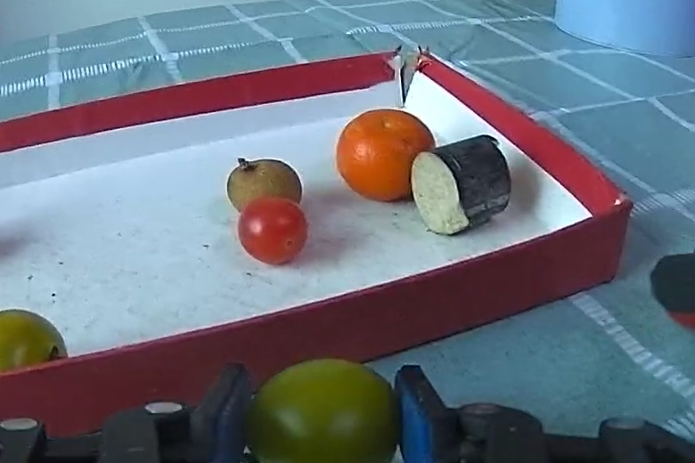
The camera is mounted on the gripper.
### Going to the green tomato at pixel x=322, y=427 after the dark cylindrical chunk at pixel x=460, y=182, would the gripper head right or left?
a) left b) right
a) left

### If the green tomato at pixel x=322, y=427 is towed to the left on screen, is it being pulled toward the dark cylindrical chunk?
a) yes b) no
b) no

### If the dark cylindrical chunk were picked up and set down right beside the green tomato at pixel x=322, y=427, would it have moved mostly toward the camera or away from the camera?
a) toward the camera b) away from the camera
a) toward the camera

### If the true camera distance of the green tomato at pixel x=322, y=427 were mistakenly recorded as the distance of the dark cylindrical chunk, would the recorded value for the dark cylindrical chunk be too low or too high?
a) too high b) too low
b) too low

### Suppose the arm on whichever side of the frame is closer handles the red-rimmed white tray at pixel x=99, y=219. Is that the left-side arm?
a) no b) yes
b) yes

